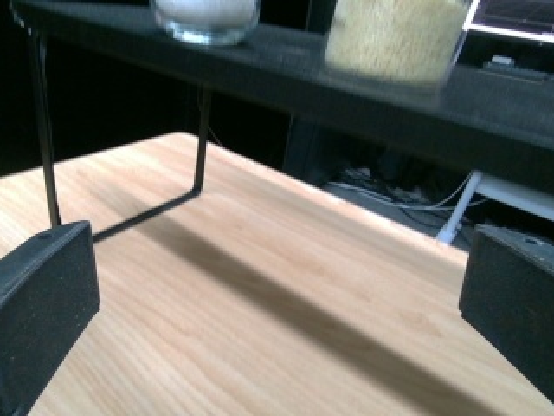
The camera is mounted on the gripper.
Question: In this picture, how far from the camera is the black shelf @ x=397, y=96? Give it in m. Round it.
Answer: 0.15 m

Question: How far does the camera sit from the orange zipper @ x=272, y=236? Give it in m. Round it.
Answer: I can't tell, because I don't see any orange zipper.

